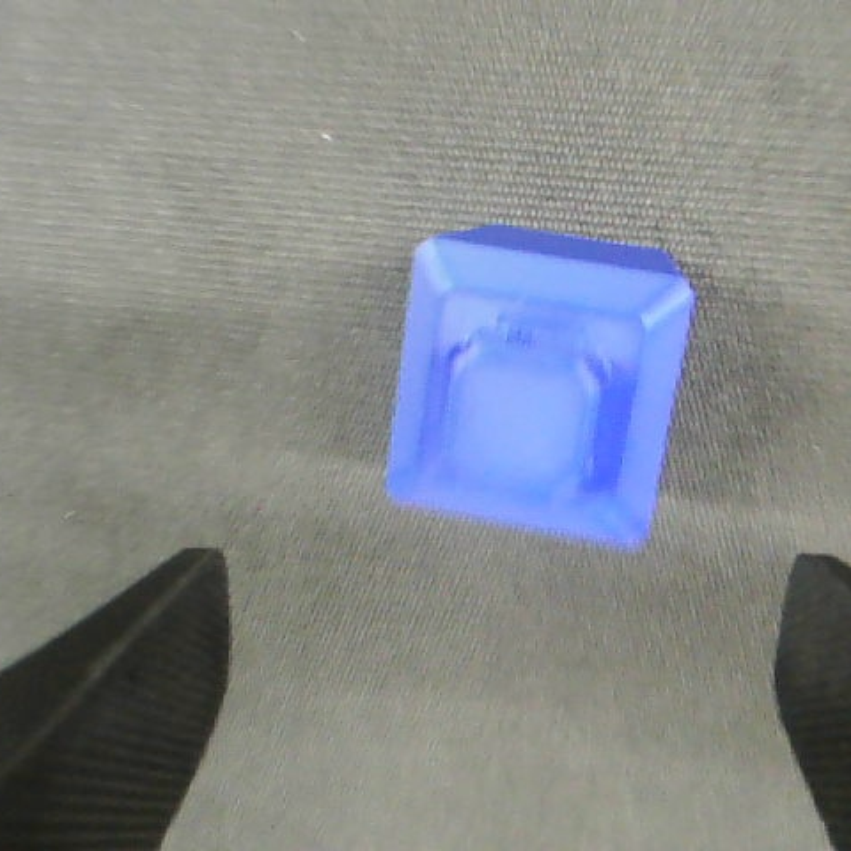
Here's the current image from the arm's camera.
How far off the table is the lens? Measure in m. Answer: 0.217 m
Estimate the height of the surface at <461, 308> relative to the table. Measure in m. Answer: 0.081 m
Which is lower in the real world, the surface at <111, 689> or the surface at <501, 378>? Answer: The surface at <501, 378>
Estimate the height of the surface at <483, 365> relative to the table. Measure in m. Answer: 0.091 m
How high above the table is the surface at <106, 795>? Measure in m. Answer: 0.151 m
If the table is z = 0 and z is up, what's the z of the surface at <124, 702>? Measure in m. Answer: 0.146 m
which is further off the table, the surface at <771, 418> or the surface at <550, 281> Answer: The surface at <550, 281>
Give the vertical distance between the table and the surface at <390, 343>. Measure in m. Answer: 0.000 m
